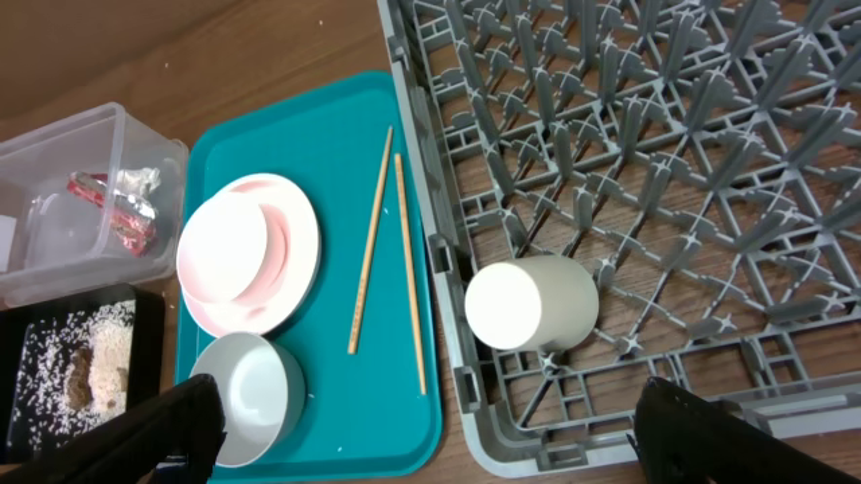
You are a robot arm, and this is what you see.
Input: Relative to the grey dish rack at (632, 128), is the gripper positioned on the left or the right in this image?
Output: left
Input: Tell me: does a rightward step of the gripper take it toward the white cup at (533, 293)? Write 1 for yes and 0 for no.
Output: 1
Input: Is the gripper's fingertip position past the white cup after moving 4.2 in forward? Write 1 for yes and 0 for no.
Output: 0
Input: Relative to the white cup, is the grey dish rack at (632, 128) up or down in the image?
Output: up
